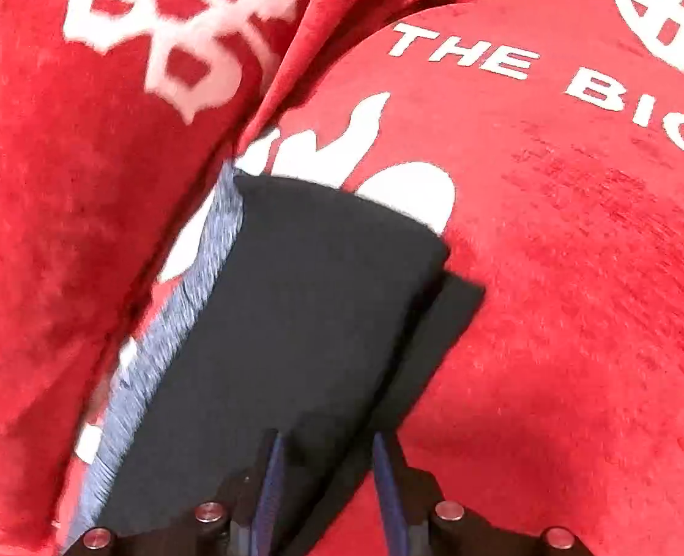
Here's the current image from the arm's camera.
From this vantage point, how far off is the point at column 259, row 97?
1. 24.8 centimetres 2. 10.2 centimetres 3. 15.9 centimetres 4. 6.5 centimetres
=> 1. 24.8 centimetres
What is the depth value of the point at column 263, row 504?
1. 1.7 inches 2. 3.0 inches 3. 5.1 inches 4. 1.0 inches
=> 2. 3.0 inches
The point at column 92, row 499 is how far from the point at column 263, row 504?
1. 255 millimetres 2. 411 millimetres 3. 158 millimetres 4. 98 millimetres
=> 1. 255 millimetres
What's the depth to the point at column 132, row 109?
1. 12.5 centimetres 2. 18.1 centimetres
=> 2. 18.1 centimetres
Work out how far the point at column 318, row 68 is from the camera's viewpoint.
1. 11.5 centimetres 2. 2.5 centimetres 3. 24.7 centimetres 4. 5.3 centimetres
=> 3. 24.7 centimetres
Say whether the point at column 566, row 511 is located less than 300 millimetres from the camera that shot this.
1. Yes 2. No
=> 1. Yes
